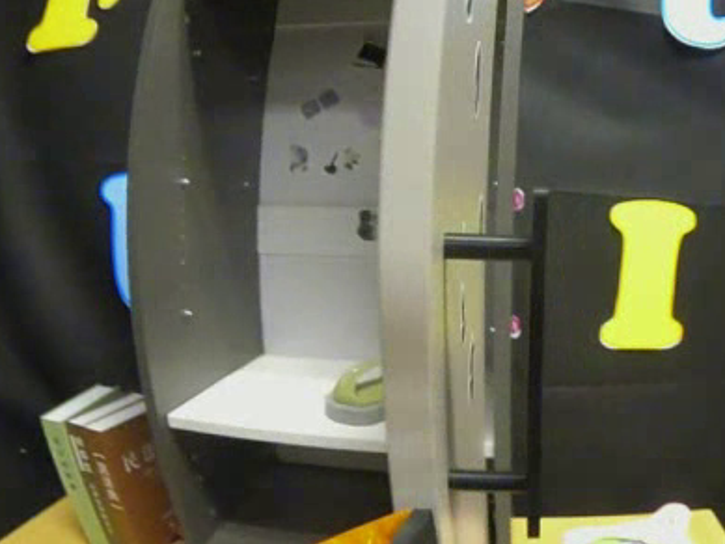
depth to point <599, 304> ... 104.7 cm
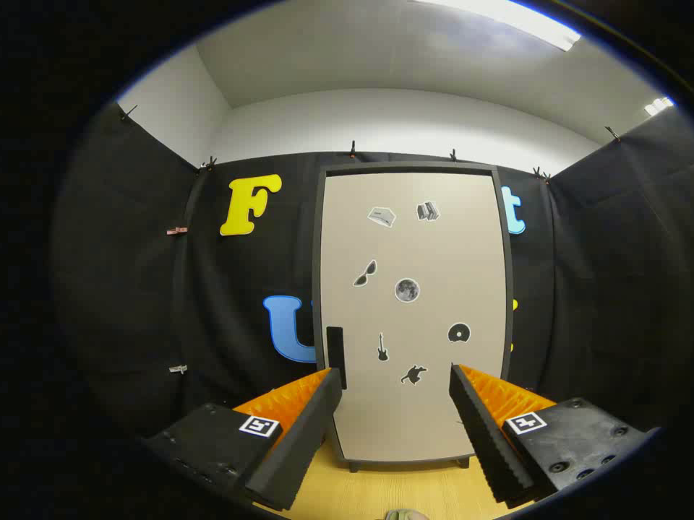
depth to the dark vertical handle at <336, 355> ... 40.2 cm
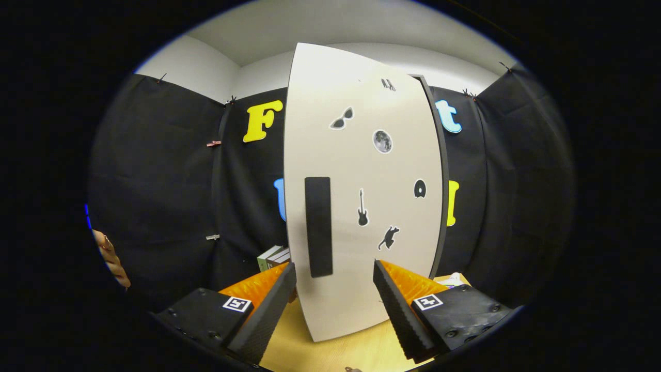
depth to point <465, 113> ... 76.3 cm
